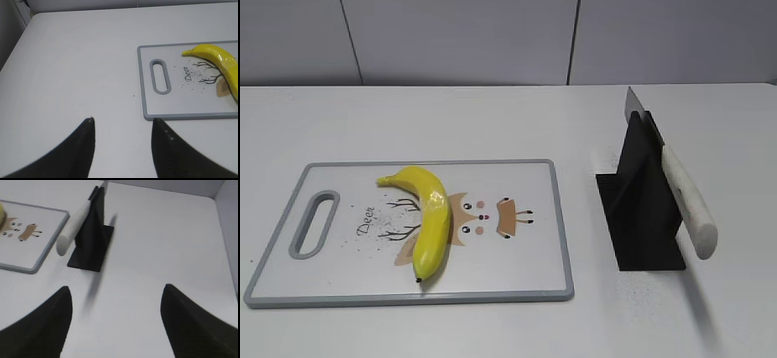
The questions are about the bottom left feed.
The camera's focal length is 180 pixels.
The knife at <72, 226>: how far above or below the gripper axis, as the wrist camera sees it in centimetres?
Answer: up: 0.4cm
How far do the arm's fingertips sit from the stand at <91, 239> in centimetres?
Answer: 29.6cm
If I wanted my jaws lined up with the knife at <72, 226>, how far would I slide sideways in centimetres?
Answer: left: 7.0cm
